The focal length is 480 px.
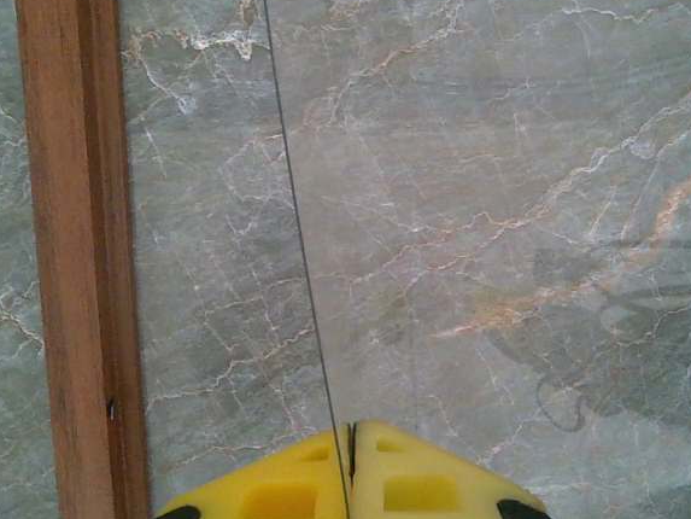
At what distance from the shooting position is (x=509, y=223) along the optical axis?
6.54 inches

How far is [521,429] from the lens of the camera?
0.173 m

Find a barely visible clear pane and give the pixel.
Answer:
(480, 199)

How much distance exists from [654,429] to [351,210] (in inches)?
5.81

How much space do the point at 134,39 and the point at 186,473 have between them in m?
0.138

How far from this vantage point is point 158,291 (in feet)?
0.493

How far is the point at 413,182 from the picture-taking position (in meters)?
0.160

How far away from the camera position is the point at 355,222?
0.158 meters

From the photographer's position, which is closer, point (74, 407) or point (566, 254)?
point (74, 407)

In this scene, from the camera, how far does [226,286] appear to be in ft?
0.503

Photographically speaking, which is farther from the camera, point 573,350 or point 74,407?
point 573,350

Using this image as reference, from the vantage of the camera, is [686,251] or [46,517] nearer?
[46,517]

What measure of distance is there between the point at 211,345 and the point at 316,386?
3.7 centimetres

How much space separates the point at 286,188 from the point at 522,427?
0.122m

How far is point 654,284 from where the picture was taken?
0.579 feet

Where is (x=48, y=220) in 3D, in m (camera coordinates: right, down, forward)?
(-0.082, -0.011, 0.132)

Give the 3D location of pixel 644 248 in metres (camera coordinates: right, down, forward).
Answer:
(0.112, -0.004, 0.175)

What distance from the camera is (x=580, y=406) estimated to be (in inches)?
6.92
